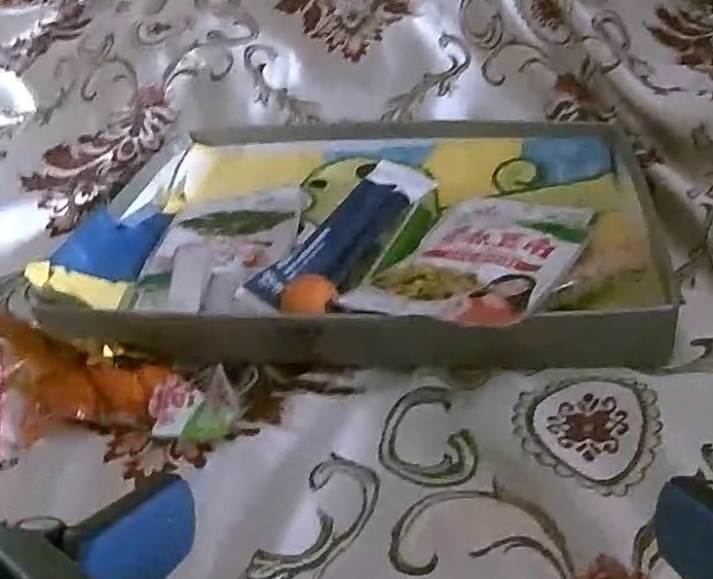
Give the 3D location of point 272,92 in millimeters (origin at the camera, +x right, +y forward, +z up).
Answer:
(-77, 627, 175)

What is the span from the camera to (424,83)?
1.991 feet

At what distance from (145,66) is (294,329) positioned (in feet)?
1.335

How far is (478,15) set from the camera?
0.628 m

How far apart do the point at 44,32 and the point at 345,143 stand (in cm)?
42.4

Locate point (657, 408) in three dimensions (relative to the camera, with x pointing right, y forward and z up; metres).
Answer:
(0.128, 0.287, -0.051)

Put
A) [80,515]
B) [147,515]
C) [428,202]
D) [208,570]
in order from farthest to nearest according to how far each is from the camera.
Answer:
[428,202]
[80,515]
[208,570]
[147,515]

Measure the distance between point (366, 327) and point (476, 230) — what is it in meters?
0.103

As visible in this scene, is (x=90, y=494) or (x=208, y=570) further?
(x=90, y=494)

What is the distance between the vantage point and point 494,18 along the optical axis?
2.030 ft

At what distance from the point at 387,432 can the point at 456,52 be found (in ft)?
1.360

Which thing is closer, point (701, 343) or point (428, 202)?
point (701, 343)

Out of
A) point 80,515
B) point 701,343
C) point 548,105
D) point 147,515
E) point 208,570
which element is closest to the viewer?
point 147,515

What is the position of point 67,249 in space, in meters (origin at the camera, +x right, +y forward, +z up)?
(-0.187, 0.440, 0.026)

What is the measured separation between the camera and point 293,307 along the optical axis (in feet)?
1.220

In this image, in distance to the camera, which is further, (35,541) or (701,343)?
(701,343)

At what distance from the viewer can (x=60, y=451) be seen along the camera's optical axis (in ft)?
1.063

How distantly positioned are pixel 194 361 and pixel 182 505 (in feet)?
0.899

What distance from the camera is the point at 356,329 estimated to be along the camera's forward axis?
0.354 m

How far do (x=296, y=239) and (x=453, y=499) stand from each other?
25.9cm

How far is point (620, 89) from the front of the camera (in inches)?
21.23

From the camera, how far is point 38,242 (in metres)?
0.506

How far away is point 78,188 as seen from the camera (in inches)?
21.34
